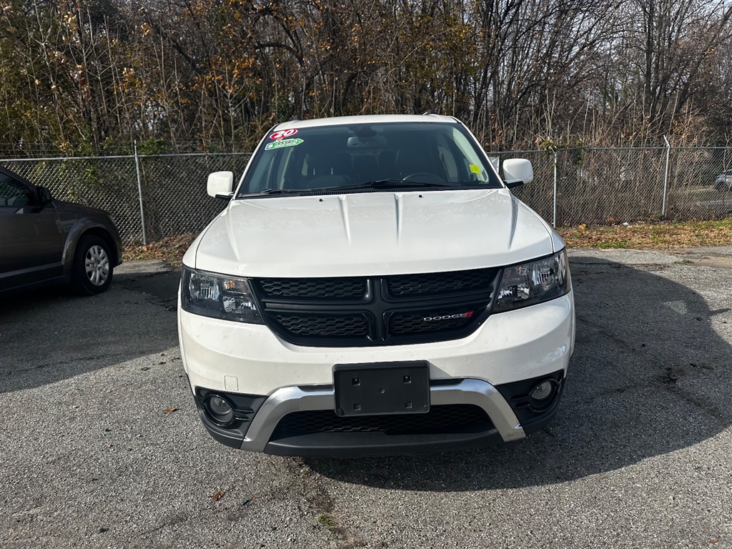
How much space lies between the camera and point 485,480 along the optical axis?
2.60 m

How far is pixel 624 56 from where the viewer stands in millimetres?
18016

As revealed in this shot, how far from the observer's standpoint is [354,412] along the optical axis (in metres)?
2.25

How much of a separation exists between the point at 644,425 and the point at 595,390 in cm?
48

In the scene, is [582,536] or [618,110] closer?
[582,536]

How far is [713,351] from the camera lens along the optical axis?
13.7 ft

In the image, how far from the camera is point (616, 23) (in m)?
16.3

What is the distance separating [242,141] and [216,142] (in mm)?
520

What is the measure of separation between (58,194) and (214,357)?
898 centimetres

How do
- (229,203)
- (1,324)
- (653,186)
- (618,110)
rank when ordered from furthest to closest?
(618,110) → (653,186) → (1,324) → (229,203)

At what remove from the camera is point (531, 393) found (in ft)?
7.84

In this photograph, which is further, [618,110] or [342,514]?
[618,110]

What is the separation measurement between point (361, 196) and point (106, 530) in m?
2.06

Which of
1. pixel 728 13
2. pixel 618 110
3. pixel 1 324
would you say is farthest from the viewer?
pixel 728 13

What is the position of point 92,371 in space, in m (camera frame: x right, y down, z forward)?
(-2.05, 0.73, 4.19)

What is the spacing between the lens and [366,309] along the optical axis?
229cm

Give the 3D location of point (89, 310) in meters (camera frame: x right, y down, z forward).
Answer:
(-2.95, 0.38, 5.95)

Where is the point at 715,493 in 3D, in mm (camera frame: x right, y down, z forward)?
(1535, 961, 2447)

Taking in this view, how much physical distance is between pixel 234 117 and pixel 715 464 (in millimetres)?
10955

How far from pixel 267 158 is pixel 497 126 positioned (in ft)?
31.7

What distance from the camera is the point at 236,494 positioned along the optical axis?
2.56 meters

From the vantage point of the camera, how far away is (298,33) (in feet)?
40.9

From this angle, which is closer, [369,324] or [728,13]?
[369,324]
